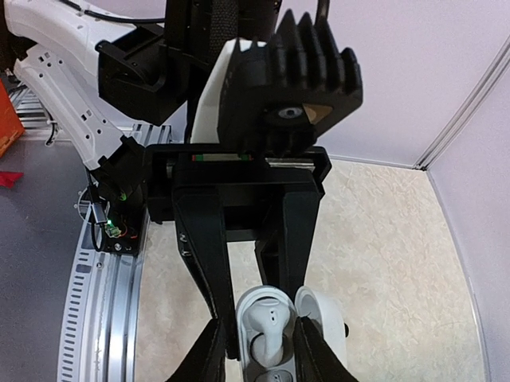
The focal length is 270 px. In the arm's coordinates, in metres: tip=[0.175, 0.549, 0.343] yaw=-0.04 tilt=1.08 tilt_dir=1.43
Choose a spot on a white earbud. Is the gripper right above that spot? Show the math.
White earbud: pixel (268, 316)
Spot straight below the gripper: (259, 329)
Error right in the picture ≈ 0.003 m
Error up in the picture ≈ 0.005 m
Picture right, in the arm's axes = (cos(yaw), sin(yaw)) = (cos(-0.04), sin(-0.04)) = (0.999, -0.040)
Picture up, in the arm's axes = (-sin(yaw), cos(yaw)) = (0.040, 0.999)
Move = error right * picture right + error up * picture up = 0.003 * (0.999, -0.040) + 0.005 * (0.040, 0.999) = (0.003, 0.005) m
Goal = tip + move = (0.175, 0.549) + (0.003, 0.005) = (0.178, 0.554) m
Distance to move = sqrt(0.003^2 + 0.005^2) = 0.006 m
Lined up (within 0.02 m)? 0.006 < 0.02, so yes
